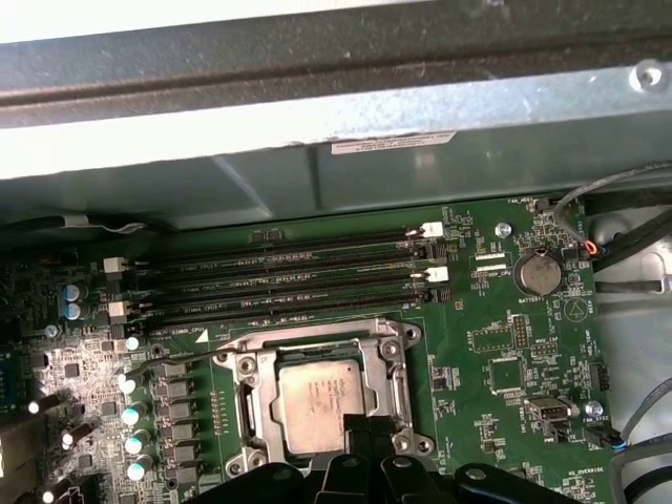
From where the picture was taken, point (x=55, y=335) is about 20.2 centimeters away.
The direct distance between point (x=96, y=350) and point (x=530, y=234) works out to 22.6 centimeters.
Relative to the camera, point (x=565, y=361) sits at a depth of 20.8 centimeters.
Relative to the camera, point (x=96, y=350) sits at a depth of 20.4 centimeters.
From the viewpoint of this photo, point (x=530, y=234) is 21.0 centimeters away.
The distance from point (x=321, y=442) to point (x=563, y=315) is 13.6 centimeters.
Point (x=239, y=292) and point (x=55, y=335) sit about 9.4 centimeters from each other.
